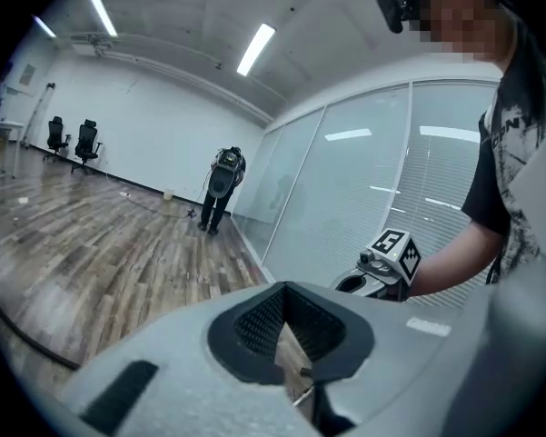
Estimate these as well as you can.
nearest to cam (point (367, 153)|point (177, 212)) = Point (367, 153).
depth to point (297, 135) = 6.2 feet.
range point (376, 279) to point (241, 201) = 10.7 feet.
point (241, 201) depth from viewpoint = 10.7 feet.
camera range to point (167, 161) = 8.7 feet.
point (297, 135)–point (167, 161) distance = 9.6 feet.
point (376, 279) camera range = 0.6 feet.
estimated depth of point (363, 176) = 3.0 feet.
